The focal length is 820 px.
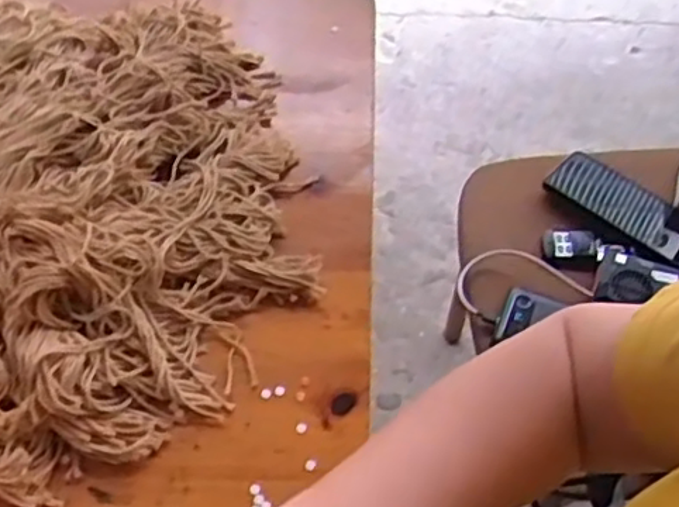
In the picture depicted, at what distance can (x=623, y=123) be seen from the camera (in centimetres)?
148.2

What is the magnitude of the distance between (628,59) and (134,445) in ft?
4.505

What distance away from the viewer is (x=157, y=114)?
50.9cm

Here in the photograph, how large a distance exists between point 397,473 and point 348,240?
0.183m

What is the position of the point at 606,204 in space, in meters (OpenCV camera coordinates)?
(0.289, -0.053, 0.877)

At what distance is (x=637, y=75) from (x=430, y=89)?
0.392 metres

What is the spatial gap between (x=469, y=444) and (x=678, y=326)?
0.103 m

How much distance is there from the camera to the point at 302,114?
0.542 m

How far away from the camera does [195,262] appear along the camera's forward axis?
0.472 metres

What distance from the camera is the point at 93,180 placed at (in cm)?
47.0

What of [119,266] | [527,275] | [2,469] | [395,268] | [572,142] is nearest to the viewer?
[2,469]

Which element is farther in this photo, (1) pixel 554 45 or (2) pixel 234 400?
(1) pixel 554 45

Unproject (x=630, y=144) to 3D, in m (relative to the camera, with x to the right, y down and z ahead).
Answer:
(0.543, -0.204, 1.512)

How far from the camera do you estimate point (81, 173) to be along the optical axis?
18.60 inches

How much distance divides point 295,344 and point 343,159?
0.131m

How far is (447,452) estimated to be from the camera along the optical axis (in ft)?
1.166

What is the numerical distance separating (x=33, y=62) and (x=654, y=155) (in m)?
0.658

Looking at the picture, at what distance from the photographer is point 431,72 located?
1.495 metres

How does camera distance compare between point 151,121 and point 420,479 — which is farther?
point 151,121

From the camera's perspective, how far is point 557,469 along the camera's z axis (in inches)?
15.14

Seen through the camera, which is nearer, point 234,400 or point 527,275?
point 234,400

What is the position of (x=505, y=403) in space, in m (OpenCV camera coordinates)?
(0.078, 0.070, 0.381)

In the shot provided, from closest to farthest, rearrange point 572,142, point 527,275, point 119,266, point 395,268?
point 119,266 < point 527,275 < point 395,268 < point 572,142
